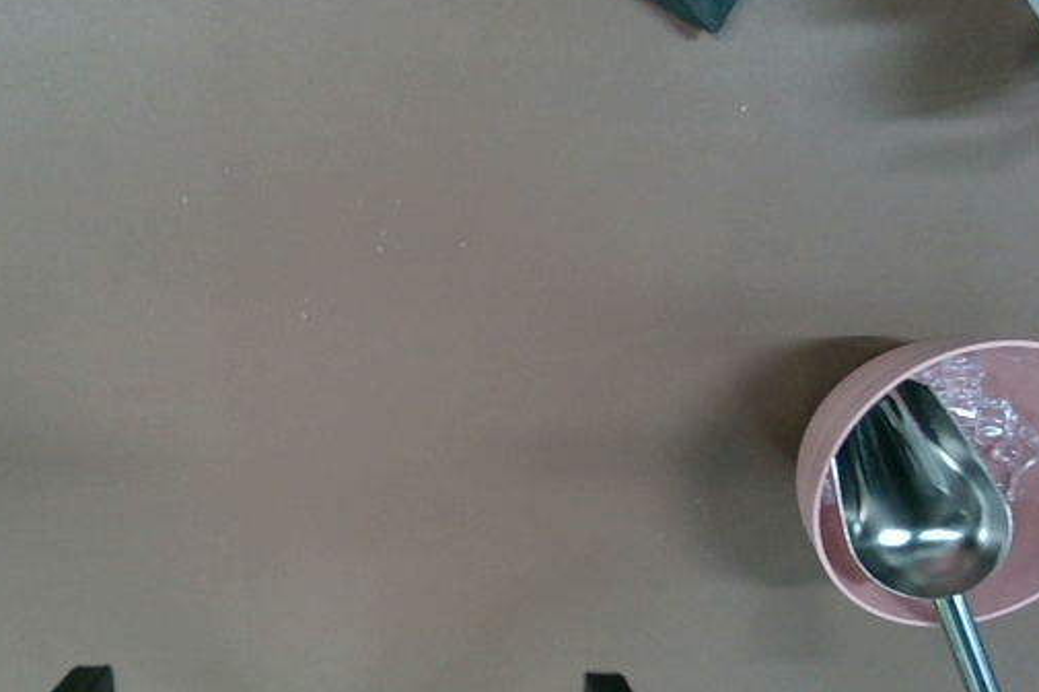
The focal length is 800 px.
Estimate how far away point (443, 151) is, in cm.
50.8
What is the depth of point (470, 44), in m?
0.487
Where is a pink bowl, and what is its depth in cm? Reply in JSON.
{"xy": [1023, 371], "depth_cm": 51.3}
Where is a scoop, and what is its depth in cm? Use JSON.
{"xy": [926, 515], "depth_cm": 51.7}
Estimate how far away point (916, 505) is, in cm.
51.8
